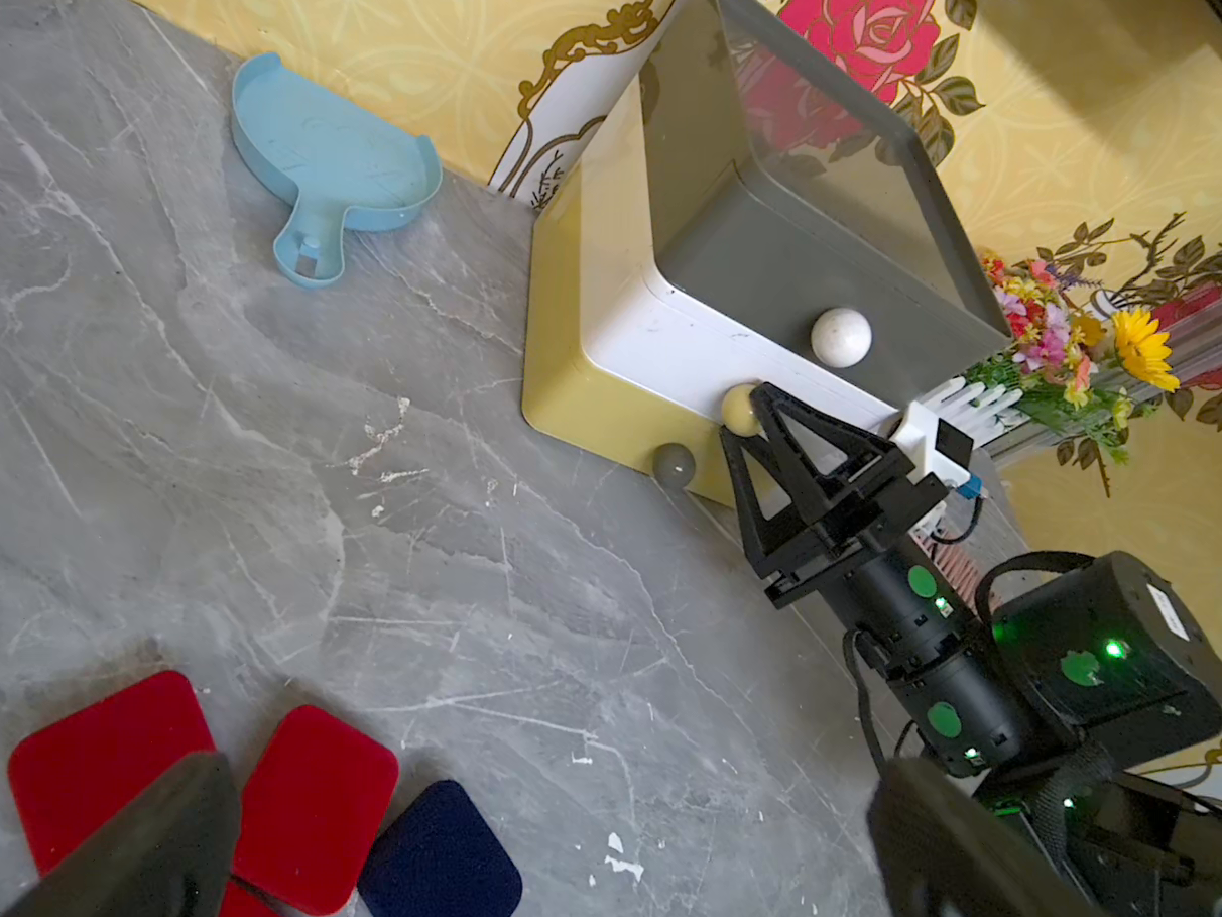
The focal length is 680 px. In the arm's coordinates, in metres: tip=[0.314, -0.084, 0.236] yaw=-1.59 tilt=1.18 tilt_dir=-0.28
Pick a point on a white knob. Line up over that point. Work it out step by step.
White knob: at (842, 331)
Spot straight below the gripper: (235, 884)
Error right in the picture ≈ 0.208 m
Error up in the picture ≈ 0.218 m
Picture right, in the arm's axes = (cos(yaw), sin(yaw)) = (cos(-1.59), sin(-1.59)) = (-0.019, -1.000)
Picture up, in the arm's axes = (-sin(yaw), cos(yaw)) = (1.000, -0.019)
Move = error right * picture right + error up * picture up = 0.208 * (-0.019, -1.000) + 0.218 * (1.000, -0.019) = (0.214, -0.212) m
Goal = tip + move = (0.314, -0.084) + (0.214, -0.212) = (0.528, -0.296) m
Length of the move = sqrt(0.214^2 + (-0.212)^2) = 0.301 m
Lined up to begin with (within 0.02 m)? 0.301 >= 0.02, so no
